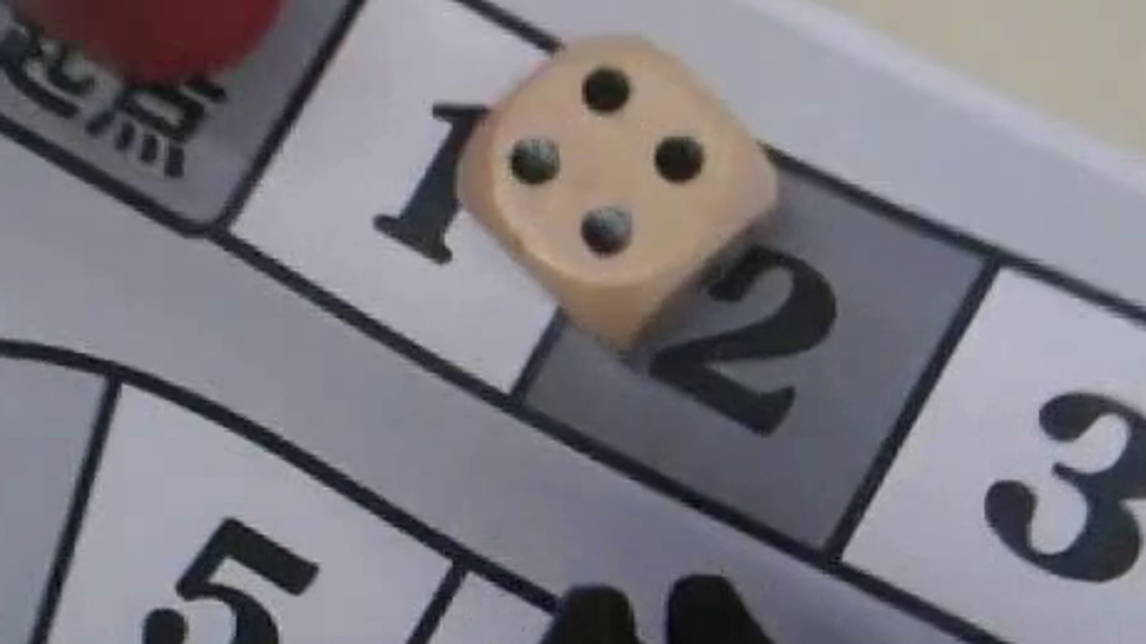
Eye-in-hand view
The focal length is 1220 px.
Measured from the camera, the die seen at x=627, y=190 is 0.136 m away.
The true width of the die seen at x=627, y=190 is 0.029 m.
